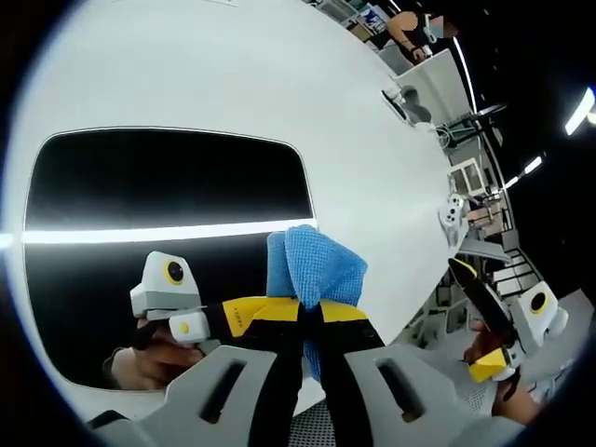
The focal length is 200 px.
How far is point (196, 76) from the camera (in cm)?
12.6
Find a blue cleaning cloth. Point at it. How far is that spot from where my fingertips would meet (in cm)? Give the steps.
Where the fingertips would meet: at (302, 295), depth: about 12.4 cm
Blue cleaning cloth: at (311, 267), depth: about 11.7 cm
Ahead = object depth - fingertip depth = 11.7 - 12.4 = -0.7 cm
Right of the fingertips: about 0.6 cm
Down from the fingertips: about -2.1 cm
Total distance = sqrt(ahead^2 + right^2 + down^2) = sqrt((-0.7)^2 + 0.6^2 + (-2.1)^2) = 2.3 cm
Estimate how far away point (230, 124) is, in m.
0.139
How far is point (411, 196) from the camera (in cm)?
33.4
